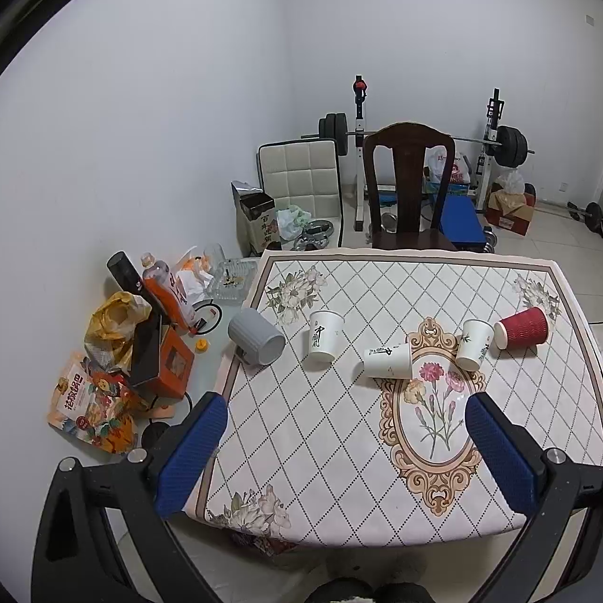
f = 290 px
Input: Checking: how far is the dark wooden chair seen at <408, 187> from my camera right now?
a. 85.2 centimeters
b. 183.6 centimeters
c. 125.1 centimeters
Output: c.
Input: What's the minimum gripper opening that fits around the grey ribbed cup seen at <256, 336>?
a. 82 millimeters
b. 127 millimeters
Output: b.
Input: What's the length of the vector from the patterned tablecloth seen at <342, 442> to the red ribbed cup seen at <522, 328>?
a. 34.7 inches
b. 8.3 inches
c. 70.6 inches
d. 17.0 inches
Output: d.
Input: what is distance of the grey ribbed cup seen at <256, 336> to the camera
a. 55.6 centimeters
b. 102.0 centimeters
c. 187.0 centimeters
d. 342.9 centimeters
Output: a.
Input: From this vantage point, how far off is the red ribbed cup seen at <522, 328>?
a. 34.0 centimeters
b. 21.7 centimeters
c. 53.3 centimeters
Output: c.
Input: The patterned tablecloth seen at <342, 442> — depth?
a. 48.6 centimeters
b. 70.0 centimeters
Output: a.
